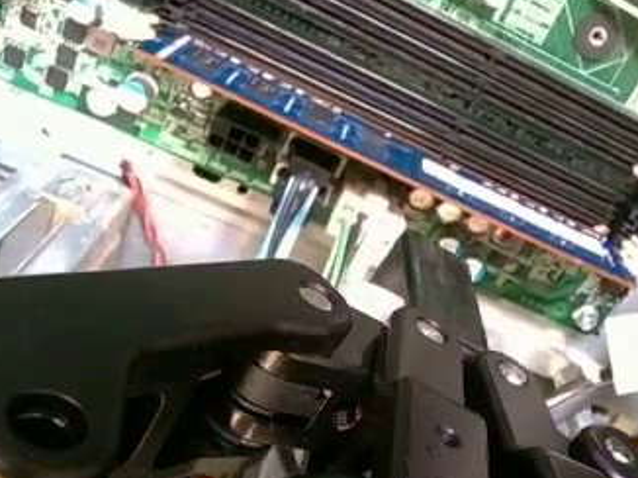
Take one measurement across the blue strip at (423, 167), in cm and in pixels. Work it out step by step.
True span ≈ 13.2 cm
Endpoints: (152, 39), (621, 260)
Span in pixels = sqrt((621 - 152)^2 + (260 - 39)^2) = 518 px
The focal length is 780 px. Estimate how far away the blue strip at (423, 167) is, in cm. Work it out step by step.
Distance = focal length * true span / span in pixels = 780 * 13.2 / 518 = 19.9 cm
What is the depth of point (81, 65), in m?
0.208
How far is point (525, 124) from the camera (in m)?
0.213
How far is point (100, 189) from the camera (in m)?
0.228
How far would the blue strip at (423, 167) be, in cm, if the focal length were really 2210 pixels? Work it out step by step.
Distance = focal length * true span / span in pixels = 2210 * 13.2 / 518 = 56.3 cm
